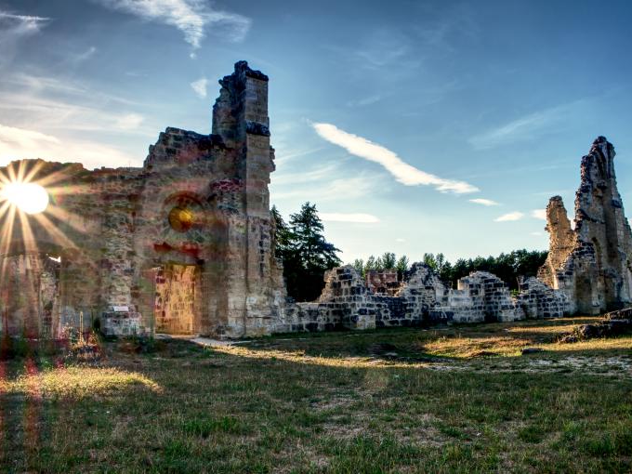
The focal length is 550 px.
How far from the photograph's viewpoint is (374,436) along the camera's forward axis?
4.48 meters

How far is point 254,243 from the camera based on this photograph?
18850 mm

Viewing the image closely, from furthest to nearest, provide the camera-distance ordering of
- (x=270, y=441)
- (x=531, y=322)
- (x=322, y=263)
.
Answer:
(x=322, y=263) > (x=531, y=322) > (x=270, y=441)

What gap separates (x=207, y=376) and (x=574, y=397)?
16.3ft

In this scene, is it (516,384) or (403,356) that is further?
(403,356)

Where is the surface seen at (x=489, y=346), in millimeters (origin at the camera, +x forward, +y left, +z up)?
(12058, -3824, -2408)

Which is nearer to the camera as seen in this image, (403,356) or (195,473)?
(195,473)

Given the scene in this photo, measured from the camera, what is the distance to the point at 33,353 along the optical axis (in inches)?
419

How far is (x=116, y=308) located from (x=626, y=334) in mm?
13728

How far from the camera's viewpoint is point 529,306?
23.2 metres

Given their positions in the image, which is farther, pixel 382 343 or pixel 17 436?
pixel 382 343

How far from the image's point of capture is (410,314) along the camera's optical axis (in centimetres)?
2041

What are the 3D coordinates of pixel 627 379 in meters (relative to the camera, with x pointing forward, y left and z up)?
(6.70, -3.86, -1.77)

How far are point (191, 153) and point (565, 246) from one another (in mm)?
20689

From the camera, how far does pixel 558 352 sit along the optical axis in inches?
402

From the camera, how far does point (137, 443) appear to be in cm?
436

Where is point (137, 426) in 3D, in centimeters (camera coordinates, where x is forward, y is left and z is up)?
(502, 160, -169)

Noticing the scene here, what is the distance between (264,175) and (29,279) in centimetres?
973

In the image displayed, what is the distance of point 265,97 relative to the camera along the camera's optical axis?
19682mm

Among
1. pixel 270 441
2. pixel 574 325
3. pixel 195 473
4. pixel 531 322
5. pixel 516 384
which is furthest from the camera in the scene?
pixel 531 322

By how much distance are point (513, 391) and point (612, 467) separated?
8.80ft

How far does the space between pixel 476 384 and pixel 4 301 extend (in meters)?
18.5

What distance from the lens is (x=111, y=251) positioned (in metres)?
17.0
